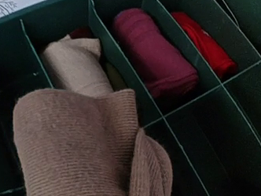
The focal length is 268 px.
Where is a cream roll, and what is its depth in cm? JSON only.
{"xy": [76, 66], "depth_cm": 20.4}
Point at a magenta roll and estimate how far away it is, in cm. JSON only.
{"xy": [155, 54], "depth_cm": 21.0}
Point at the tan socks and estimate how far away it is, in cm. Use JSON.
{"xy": [84, 180], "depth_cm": 7.5}
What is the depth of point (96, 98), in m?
0.103
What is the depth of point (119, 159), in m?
0.091
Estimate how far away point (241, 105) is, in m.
0.239
